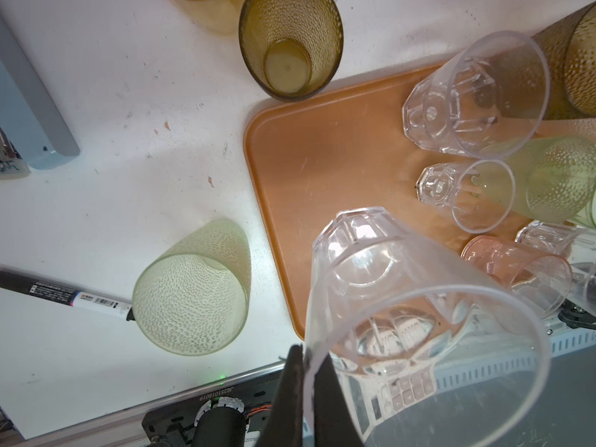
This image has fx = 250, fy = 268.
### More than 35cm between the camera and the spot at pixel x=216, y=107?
No

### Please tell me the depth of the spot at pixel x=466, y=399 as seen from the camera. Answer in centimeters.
Around 10.5cm.

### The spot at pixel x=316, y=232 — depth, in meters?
Somewhere near 0.290m.

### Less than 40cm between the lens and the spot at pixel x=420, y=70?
Yes

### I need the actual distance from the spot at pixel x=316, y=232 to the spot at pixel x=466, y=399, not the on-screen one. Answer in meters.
Approximately 0.201m.

